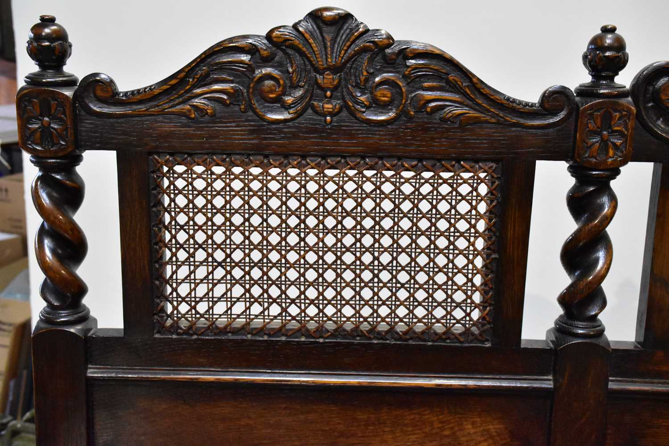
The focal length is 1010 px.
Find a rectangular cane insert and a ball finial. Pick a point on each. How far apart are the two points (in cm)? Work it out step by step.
Rectangular cane insert: pixel (324, 248), depth ≈ 79.5 cm
Ball finial: pixel (604, 64), depth ≈ 74.4 cm
Offset in the image plane ≈ 24.7 cm
Depth offset = 79.5 − 74.4 = 5.1 cm
Total distance = √(offset in the image plane² + depth offset²) = √(24.7² + 5.1²) = 25.2 cm
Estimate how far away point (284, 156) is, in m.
0.78
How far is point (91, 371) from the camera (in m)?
0.80
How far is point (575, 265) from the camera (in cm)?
78.8
